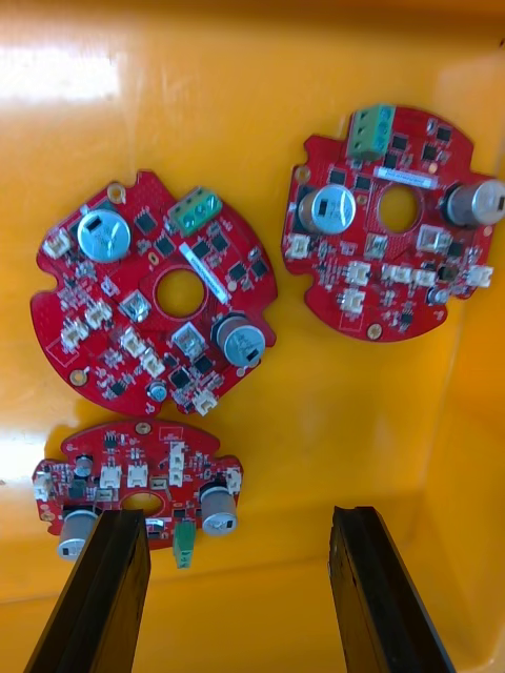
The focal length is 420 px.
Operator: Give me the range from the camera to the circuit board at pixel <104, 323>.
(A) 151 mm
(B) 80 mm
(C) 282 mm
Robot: (A) 151 mm
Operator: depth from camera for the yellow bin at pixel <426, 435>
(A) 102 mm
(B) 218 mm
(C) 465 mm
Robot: (B) 218 mm
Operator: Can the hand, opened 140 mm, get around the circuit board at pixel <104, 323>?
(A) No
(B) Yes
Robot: (B) Yes
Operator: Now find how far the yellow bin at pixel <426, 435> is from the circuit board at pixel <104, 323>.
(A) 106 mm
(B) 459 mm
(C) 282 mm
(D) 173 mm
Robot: (D) 173 mm
